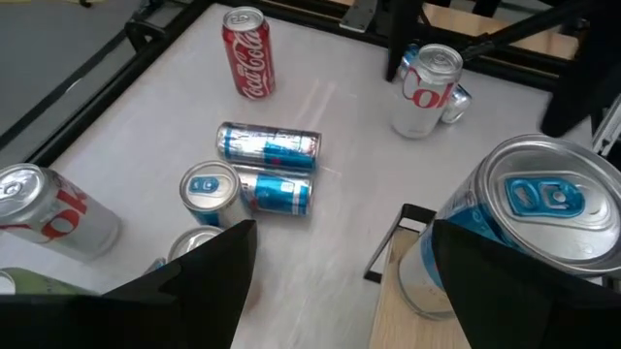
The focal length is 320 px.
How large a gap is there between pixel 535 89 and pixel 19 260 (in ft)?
2.560

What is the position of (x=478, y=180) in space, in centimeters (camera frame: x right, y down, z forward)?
(5.9, 0.1, 11.1)

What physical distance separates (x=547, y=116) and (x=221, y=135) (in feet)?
1.165

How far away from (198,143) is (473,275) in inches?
17.25

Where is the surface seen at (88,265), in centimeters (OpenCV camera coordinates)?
(-26.5, 10.3, 36.7)

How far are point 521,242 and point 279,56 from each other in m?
0.529

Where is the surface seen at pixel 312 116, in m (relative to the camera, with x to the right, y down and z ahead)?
(0.000, -0.094, 0.487)

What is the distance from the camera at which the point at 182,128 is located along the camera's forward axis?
1.549 ft

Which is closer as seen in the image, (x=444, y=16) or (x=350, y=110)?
(x=350, y=110)

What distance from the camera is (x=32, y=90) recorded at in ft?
5.530

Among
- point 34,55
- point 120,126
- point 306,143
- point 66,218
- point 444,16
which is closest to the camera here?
point 66,218

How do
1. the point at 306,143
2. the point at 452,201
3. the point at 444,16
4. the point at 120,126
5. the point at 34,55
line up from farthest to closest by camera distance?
the point at 34,55, the point at 444,16, the point at 120,126, the point at 306,143, the point at 452,201

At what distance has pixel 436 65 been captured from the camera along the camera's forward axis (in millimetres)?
373

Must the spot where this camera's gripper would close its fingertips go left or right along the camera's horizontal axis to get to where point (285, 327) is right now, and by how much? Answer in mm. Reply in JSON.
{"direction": "left", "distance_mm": 40}

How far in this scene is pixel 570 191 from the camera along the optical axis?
0.106 metres

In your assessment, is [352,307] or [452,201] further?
[352,307]

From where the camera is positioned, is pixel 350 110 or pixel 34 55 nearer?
pixel 350 110

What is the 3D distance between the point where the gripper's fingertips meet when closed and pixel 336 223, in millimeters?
294

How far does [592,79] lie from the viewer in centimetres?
9.8

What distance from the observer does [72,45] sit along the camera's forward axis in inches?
73.96

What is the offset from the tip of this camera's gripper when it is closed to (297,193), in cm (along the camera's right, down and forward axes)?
(-2.8, -0.1, 25.3)

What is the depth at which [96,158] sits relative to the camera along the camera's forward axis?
1.453 feet

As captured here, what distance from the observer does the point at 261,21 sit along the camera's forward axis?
411 mm

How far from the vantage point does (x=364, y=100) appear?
0.506 m

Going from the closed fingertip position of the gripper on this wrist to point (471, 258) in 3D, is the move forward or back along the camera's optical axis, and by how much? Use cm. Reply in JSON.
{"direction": "back", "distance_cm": 2.8}

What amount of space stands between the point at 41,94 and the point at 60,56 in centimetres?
30.5

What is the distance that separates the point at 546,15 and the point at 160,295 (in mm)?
584
